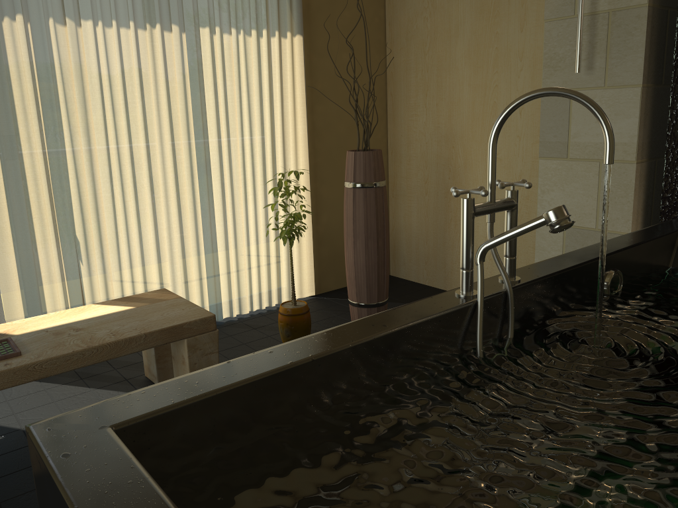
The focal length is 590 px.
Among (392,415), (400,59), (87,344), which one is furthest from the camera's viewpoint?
(400,59)

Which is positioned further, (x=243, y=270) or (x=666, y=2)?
(x=243, y=270)

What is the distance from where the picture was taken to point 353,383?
1.11 metres

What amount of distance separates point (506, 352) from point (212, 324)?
53.3 inches

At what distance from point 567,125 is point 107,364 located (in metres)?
2.46

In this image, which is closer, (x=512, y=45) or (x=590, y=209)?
(x=590, y=209)

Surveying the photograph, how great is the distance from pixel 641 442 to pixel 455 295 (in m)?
0.51

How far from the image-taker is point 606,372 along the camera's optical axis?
1194 millimetres

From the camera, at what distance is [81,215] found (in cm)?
285

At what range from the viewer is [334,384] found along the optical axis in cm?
108

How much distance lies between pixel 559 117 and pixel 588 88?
18 centimetres

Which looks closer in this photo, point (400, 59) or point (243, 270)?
point (243, 270)

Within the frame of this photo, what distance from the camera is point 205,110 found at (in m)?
3.14

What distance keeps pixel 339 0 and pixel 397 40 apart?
46 centimetres

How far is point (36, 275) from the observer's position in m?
2.76

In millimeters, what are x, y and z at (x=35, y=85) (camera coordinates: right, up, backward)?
(-1358, 714, -2626)

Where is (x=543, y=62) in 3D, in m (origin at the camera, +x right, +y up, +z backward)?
(0.94, 0.84, -2.70)

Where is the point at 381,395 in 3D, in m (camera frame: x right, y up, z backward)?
(0.08, -0.29, -1.14)

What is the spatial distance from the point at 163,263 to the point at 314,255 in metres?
1.03

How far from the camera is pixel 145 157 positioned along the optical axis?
9.86 feet

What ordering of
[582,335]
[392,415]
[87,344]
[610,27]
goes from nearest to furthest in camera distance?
1. [392,415]
2. [582,335]
3. [87,344]
4. [610,27]

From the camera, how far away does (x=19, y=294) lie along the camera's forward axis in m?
2.73

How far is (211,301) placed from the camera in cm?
337
